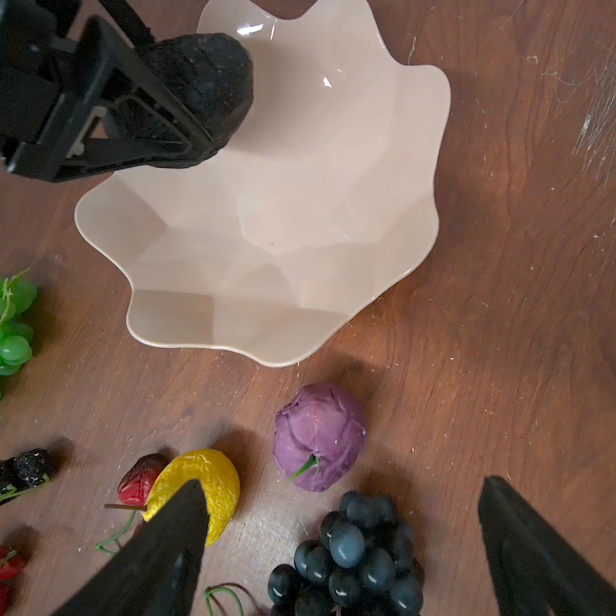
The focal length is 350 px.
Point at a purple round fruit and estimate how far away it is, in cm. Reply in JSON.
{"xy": [320, 438], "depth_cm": 19.8}
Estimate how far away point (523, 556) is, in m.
0.073
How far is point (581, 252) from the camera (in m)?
0.243
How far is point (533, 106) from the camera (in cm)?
27.0
